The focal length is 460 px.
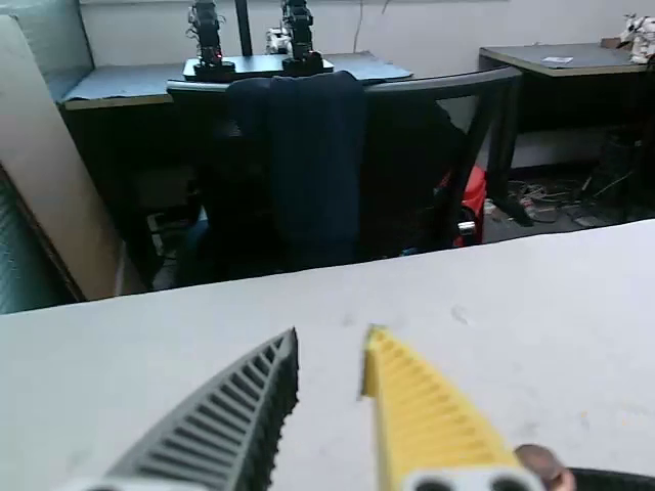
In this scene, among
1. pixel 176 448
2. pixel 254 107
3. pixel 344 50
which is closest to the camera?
pixel 176 448

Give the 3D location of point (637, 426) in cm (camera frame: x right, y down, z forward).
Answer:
(21.4, 12.4, 32.0)

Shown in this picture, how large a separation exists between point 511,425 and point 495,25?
229.6 centimetres

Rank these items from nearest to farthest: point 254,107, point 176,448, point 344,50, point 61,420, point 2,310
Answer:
point 176,448
point 61,420
point 254,107
point 2,310
point 344,50

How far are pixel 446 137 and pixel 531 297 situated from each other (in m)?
0.440

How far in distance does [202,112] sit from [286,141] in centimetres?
14.4

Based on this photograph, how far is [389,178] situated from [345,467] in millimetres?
581

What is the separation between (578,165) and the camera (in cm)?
251.6

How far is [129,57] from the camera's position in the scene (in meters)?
2.068

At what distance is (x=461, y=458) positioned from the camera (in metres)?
0.080

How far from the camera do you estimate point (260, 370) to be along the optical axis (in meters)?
0.106

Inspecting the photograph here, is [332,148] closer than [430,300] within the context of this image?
No

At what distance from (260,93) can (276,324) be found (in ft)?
1.183

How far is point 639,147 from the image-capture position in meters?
1.994

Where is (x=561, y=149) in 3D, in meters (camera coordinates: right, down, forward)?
(1.245, -0.525, 2.483)

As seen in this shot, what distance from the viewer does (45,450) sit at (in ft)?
1.168

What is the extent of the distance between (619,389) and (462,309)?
13.8cm

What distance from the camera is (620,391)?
346mm

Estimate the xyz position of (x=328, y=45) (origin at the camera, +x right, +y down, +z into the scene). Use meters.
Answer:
(-0.004, -0.953, 2.180)

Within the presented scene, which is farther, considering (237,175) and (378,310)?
(237,175)

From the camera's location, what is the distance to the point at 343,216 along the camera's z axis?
2.506 feet

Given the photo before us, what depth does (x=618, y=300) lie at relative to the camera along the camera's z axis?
431mm

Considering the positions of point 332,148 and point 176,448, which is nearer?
point 176,448
